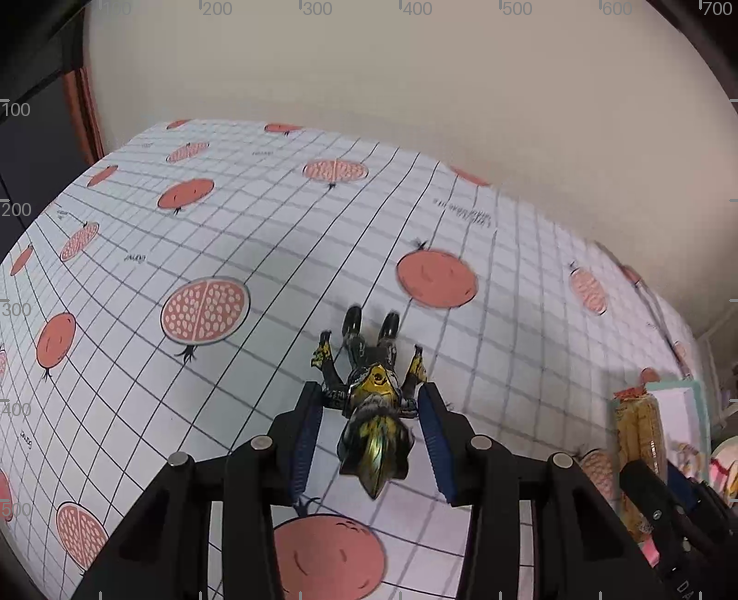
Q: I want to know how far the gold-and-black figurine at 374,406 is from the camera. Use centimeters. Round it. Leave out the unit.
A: 11
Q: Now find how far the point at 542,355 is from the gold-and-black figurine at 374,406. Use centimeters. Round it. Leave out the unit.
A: 16
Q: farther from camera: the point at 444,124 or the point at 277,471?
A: point at 444,124
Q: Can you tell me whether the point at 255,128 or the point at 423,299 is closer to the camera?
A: point at 423,299
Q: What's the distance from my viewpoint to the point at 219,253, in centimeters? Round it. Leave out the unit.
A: 21
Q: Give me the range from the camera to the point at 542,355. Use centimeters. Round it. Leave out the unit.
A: 19
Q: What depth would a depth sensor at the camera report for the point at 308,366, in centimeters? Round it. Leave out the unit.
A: 17
